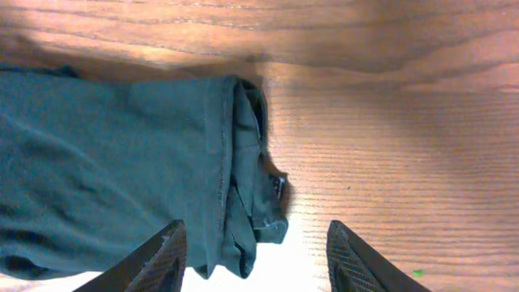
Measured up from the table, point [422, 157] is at zero millimetres.
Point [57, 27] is zero millimetres above the table.
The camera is two hundred eighteen millimetres above the table.
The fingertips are one hundred twenty-five millimetres off the table.
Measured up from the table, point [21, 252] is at forty-nine millimetres.
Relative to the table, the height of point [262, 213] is twenty-four millimetres.
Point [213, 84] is forty-nine millimetres above the table.
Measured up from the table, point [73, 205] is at forty-three millimetres.
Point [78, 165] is forty-two millimetres above the table.
